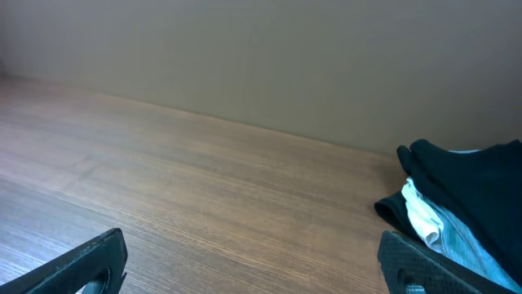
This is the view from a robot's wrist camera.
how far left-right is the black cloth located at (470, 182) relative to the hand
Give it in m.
0.309 to the right
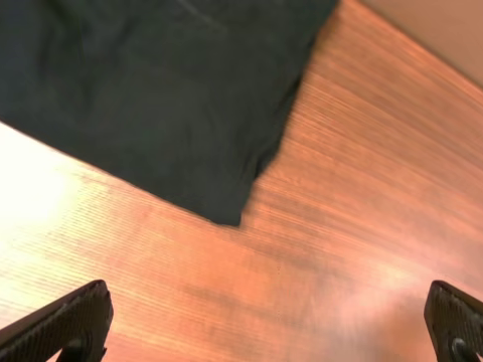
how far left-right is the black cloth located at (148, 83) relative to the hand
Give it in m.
0.088 to the left
